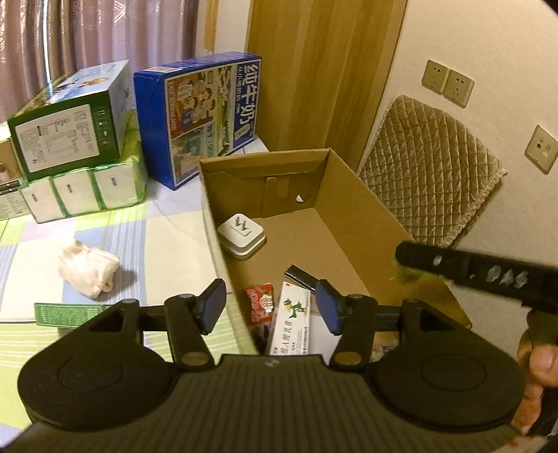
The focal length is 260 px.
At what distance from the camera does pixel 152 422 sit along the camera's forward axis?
0.036 meters

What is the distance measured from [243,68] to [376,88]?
506mm

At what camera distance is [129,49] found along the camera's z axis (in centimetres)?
92.5

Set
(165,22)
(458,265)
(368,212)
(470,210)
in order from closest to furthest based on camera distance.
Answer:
1. (458,265)
2. (368,212)
3. (470,210)
4. (165,22)

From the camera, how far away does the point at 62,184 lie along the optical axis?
1.121ft

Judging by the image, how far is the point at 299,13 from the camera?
489 millimetres

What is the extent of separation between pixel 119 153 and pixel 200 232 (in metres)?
0.194

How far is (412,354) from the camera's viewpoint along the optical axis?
5.6 centimetres

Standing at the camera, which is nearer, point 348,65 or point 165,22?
point 348,65

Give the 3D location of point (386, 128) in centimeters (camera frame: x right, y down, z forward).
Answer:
(35.8, -29.3, 72.8)

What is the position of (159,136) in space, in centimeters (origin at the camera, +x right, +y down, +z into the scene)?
(-19.6, -14.8, 40.7)

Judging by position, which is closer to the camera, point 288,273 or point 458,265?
point 458,265

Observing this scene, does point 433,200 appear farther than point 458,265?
Yes

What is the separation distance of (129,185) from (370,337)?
1.470 ft

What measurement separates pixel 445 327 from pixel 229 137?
1.833 feet

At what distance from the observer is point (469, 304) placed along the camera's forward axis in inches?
23.61

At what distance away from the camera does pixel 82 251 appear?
0.906ft

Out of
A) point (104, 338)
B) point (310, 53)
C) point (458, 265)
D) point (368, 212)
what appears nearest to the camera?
point (104, 338)

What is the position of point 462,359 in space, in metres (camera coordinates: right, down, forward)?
(0.051, 0.037, 0.048)

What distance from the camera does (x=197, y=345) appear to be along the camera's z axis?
6.6cm

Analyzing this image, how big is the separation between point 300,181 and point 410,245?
0.890ft

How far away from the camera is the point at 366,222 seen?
1.165 feet

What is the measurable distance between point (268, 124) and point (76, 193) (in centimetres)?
52.4
